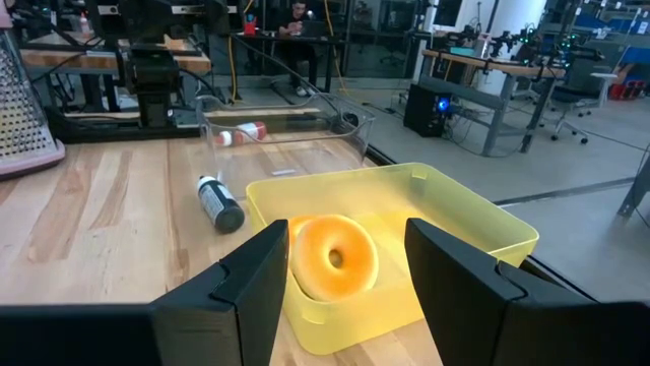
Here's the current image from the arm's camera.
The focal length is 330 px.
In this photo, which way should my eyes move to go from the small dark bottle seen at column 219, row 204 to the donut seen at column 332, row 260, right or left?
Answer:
right
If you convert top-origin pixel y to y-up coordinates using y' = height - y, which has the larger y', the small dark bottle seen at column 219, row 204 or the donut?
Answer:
the small dark bottle
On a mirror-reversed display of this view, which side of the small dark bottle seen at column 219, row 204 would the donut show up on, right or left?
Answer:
left
